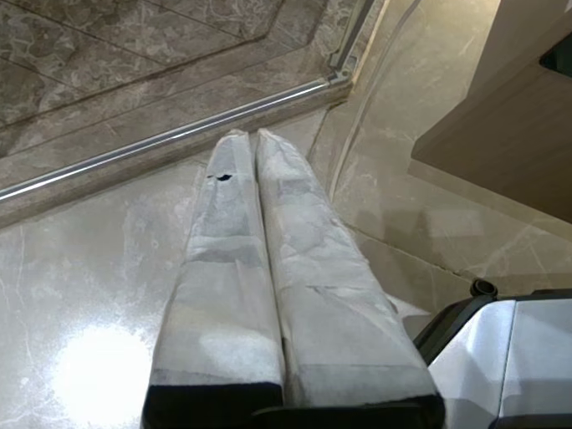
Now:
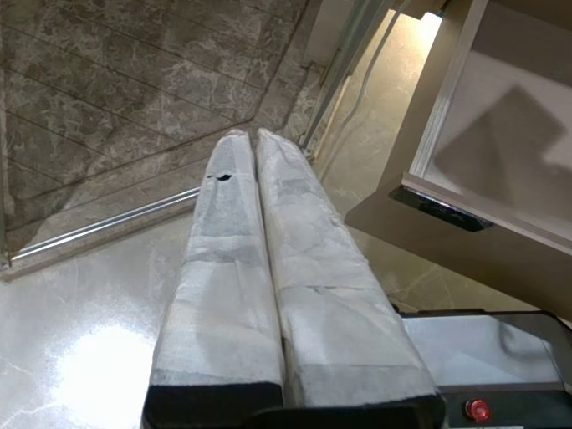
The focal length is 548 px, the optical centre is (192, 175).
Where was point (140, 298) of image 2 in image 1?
[111, 279]
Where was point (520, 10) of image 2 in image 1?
out of view
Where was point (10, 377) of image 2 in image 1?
out of view
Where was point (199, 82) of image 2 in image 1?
out of view
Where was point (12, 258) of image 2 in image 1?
out of view
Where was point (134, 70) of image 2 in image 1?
out of view
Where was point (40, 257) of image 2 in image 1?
out of view
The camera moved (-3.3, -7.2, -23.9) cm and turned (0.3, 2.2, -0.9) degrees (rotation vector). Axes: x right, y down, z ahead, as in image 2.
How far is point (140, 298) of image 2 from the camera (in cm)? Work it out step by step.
Match in image 1: (111, 279)
Lens distortion: small
With the camera's turn undone = (111, 279) rotated by (-0.3, -2.2, 0.9) degrees = (88, 281)
Shift in x = 88 - 140 = -52 px
Pixels from centre = 88 - 192 = -104 px
Depth = (focal length × move right - pixels from centre × move ahead) / shift = (548 × (-3.3) - (-104) × (-23.9)) / (-52) = (-1808.4 - 2485.6) / (-52) = -4294 / (-52) = 82.6 cm
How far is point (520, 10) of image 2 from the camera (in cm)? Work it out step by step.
Match in image 1: out of view, so can't triangulate
Estimated depth ≈ 70.9 cm
